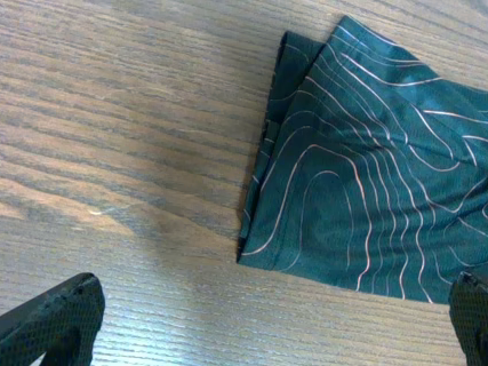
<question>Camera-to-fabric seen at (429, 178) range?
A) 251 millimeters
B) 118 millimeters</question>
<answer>A</answer>
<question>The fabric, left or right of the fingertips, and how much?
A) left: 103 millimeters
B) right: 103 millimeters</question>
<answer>B</answer>
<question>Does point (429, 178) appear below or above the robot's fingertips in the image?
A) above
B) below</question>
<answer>A</answer>
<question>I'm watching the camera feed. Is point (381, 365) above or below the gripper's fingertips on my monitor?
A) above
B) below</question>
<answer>B</answer>
